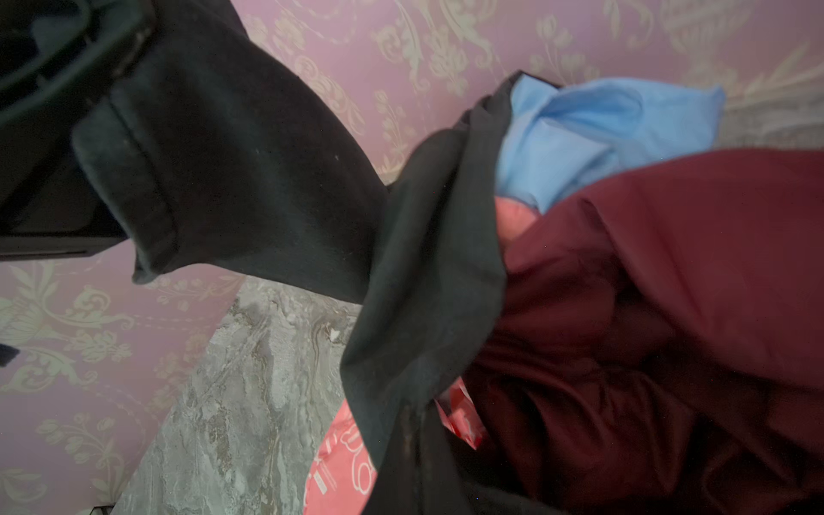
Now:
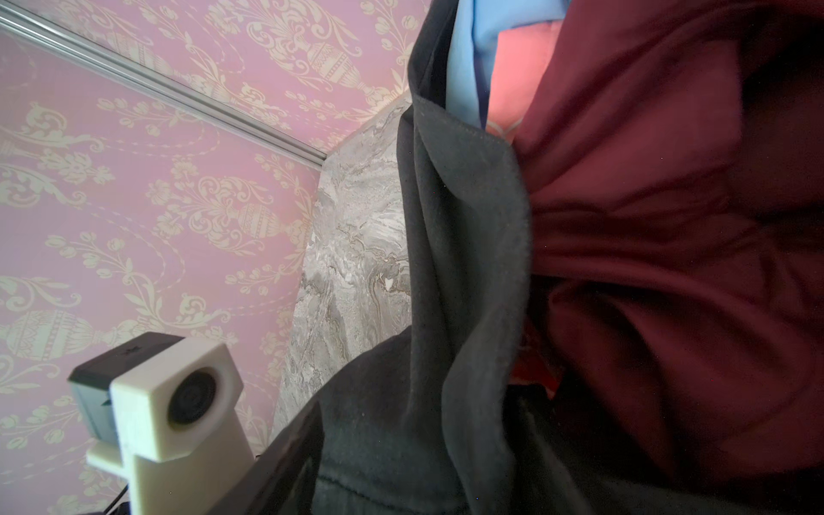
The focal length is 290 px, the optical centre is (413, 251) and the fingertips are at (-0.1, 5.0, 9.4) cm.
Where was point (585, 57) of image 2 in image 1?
[541, 246]
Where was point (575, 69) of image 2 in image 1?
[535, 249]
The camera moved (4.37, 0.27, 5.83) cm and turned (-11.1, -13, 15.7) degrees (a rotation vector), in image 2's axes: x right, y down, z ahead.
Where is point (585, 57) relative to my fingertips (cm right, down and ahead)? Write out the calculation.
Match in image 1: (541, 246)
Lens distortion: small, but non-square pixels can throw off triangulation
Depth ≈ 10.0 cm
Right of the camera ≈ 5.9 cm
Down from the camera ≈ -6.2 cm
From the fingertips = (right, down, depth) − fingertips = (5.9, -6.2, 10.0) − (-0.1, 5.0, 9.4) = (6.0, -11.2, 0.6) cm
Between the fingers? no
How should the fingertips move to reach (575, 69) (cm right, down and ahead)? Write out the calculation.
Match in image 1: (535, 249)
Lens distortion: small, but non-square pixels can throw off triangulation
Depth ≈ 10.3 cm
Right of the camera ≈ 5.8 cm
Down from the camera ≈ -6.1 cm
From the fingertips = (right, down, depth) − fingertips = (5.8, -6.1, 10.3) − (-0.1, 5.0, 9.4) = (5.9, -11.1, 0.9) cm
Between the fingers? no
